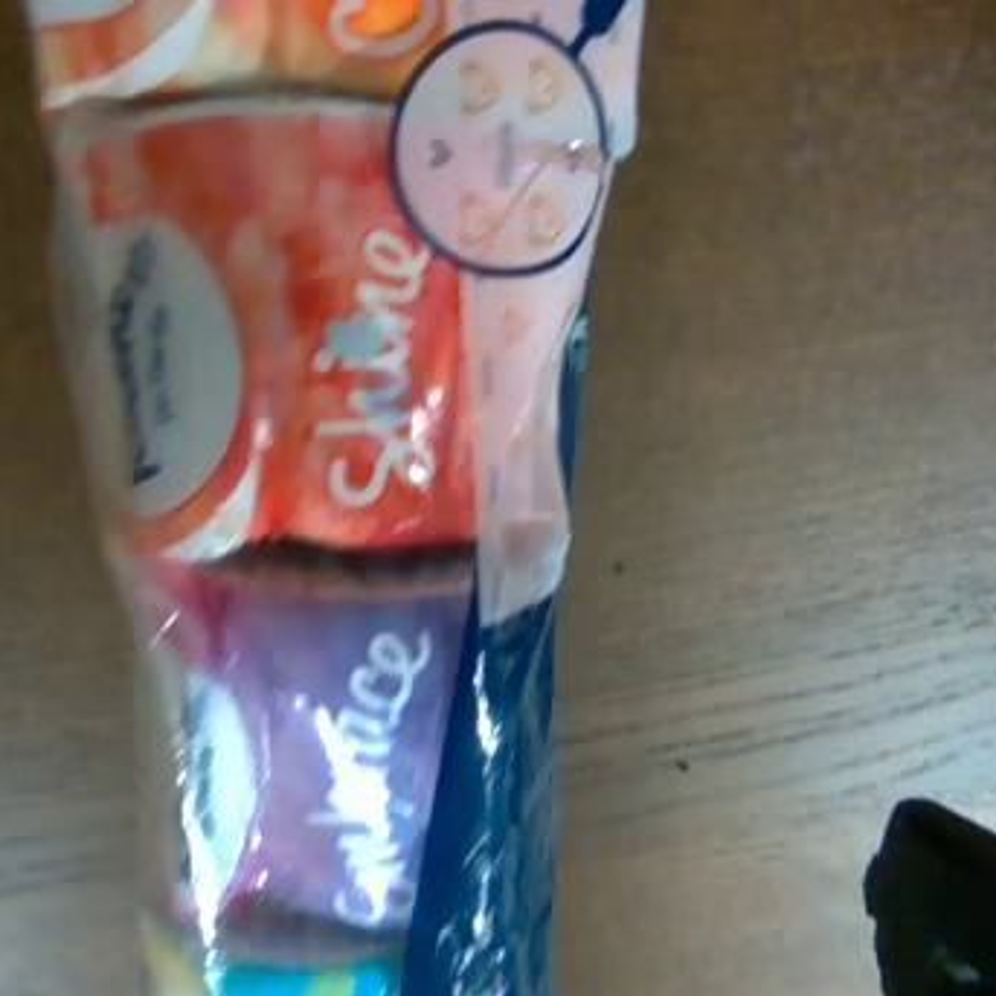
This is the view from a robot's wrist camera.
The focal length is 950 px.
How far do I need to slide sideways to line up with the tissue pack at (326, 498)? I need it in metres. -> Just about 0.010 m left.
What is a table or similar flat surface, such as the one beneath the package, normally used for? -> It is normally used for supporting objects placed upon it.
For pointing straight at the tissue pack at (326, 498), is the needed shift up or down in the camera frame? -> The answer is up.
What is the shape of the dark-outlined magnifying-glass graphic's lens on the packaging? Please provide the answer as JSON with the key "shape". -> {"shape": "circle"}
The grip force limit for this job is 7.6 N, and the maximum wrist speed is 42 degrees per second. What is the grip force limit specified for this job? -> 7.6 N
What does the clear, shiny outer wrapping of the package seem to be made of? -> It seems to be made of thin, transparent plastic film.
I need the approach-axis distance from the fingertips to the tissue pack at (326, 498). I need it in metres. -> About 0.032 m.
